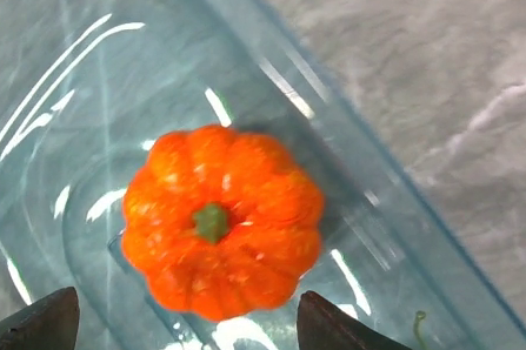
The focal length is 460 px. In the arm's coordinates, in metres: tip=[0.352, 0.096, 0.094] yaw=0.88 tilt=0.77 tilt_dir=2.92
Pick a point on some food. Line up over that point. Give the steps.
Food: at (224, 211)
Spot straight below the gripper: (212, 283)
Error right in the picture: about 0.003 m
Error up in the picture: about 0.026 m
Picture right, in the arm's axes = (cos(yaw), sin(yaw)) = (cos(0.88), sin(0.88)) = (0.637, 0.771)
Picture up, in the arm's axes = (-sin(yaw), cos(yaw)) = (-0.771, 0.637)
Move = error right * picture right + error up * picture up = 0.003 * (0.637, 0.771) + 0.026 * (-0.771, 0.637) = (-0.018, 0.019) m
Target = tip + move = (0.352, 0.096) + (-0.018, 0.019) = (0.334, 0.115) m
Length of the move = sqrt((-0.018)^2 + 0.019^2) = 0.026 m
Already lined up (within 0.02 m)? 0.026 >= 0.02, so no
